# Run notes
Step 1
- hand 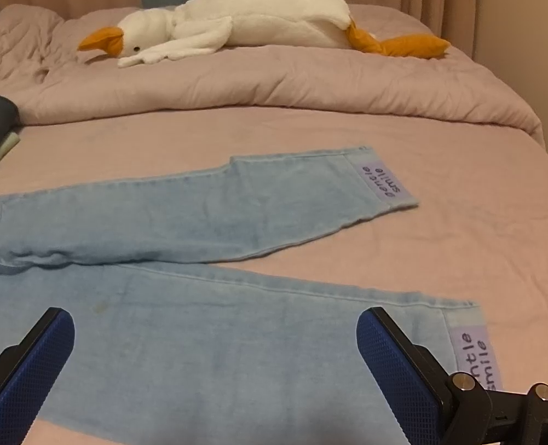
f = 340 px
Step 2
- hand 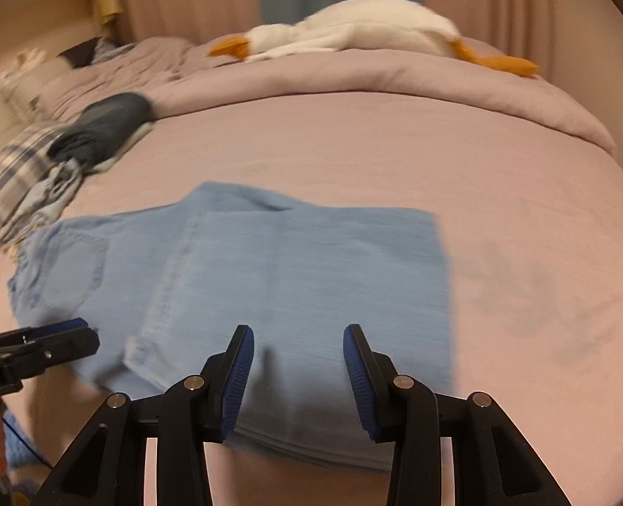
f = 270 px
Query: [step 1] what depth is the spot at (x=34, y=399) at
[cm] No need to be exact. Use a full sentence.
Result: The camera is separated from the spot at (x=34, y=399) by 7 cm.
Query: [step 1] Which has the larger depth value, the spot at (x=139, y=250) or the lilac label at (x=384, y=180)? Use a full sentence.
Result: Ranking the spot at (x=139, y=250) and the lilac label at (x=384, y=180) by depth, the farther comes out as the lilac label at (x=384, y=180).
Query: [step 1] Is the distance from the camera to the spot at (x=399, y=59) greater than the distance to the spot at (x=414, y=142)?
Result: Yep
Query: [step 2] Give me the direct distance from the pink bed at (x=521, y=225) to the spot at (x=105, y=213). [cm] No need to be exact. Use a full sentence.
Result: Measured in 3D, the distance from the pink bed at (x=521, y=225) to the spot at (x=105, y=213) is 51 cm.
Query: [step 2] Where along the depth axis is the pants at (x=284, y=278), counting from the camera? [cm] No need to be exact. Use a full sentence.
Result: The pants at (x=284, y=278) lies at roughly 19 cm from the camera.
